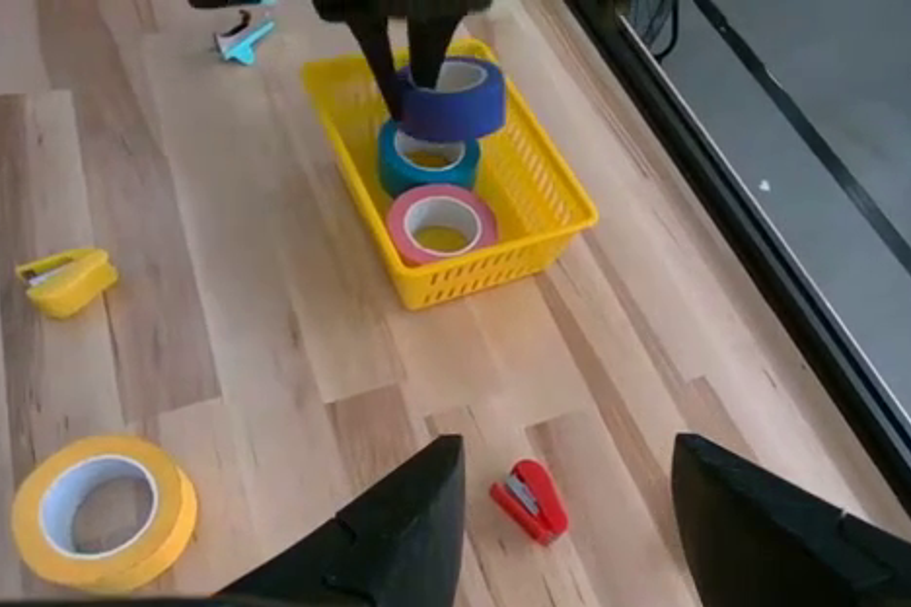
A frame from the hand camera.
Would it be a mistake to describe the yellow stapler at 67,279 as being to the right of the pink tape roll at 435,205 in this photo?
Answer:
yes
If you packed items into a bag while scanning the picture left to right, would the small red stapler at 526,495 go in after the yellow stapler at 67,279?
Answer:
yes
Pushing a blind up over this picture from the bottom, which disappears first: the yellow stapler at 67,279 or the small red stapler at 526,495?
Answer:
the small red stapler
